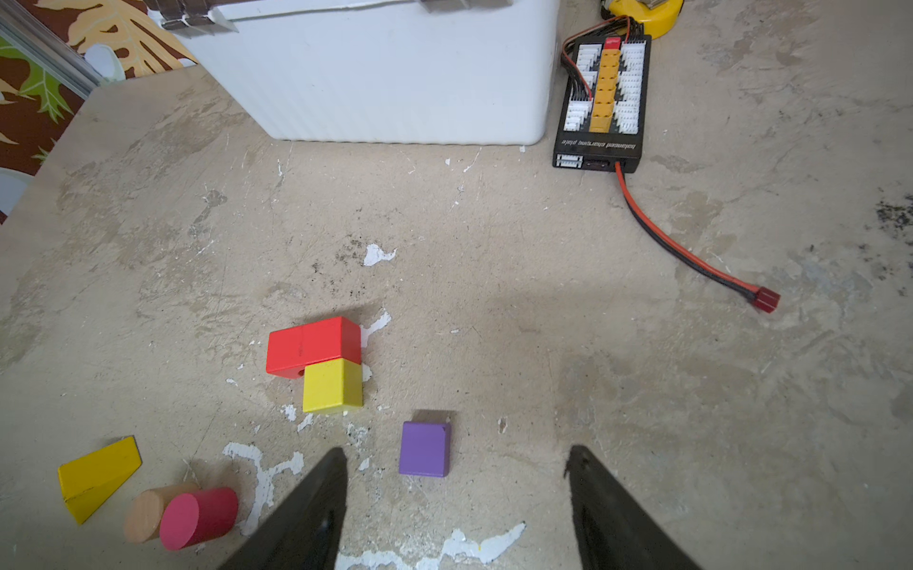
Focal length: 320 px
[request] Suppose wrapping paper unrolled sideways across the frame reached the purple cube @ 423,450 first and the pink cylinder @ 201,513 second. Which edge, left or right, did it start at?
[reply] right
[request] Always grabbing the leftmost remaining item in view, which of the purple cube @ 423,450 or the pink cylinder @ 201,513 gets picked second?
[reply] the purple cube
